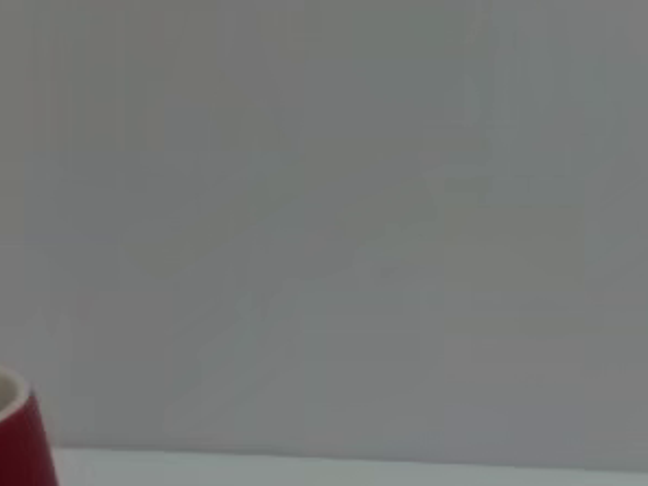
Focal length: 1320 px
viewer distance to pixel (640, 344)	45.3 cm
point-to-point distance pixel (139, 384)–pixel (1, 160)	9.5 cm
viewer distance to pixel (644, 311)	45.0 cm
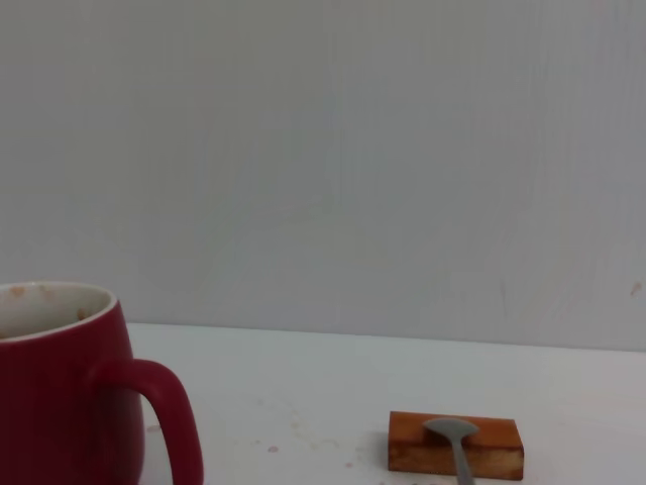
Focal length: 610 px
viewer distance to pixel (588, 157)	40.7 cm
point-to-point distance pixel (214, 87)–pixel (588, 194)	26.6 cm
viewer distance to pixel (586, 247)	42.2 cm
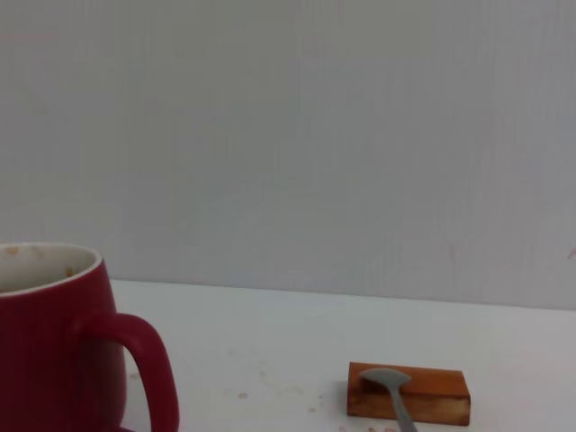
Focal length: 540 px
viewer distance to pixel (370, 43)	39.9 cm
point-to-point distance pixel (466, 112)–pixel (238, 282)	22.9 cm
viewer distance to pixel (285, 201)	44.3 cm
